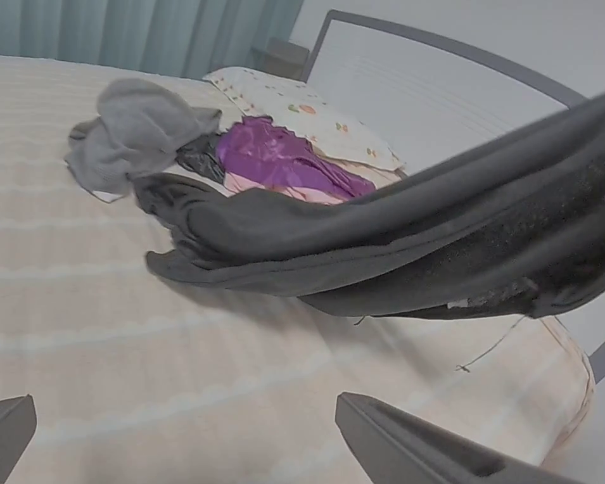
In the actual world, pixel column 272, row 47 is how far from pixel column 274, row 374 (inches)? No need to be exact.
About 67 in.

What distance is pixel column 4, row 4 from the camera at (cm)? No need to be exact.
About 76 cm.

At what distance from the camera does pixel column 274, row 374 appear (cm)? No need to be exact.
About 29 cm.

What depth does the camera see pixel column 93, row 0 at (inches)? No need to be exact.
About 39 in.

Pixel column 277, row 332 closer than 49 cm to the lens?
Yes.

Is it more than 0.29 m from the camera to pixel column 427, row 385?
Yes.

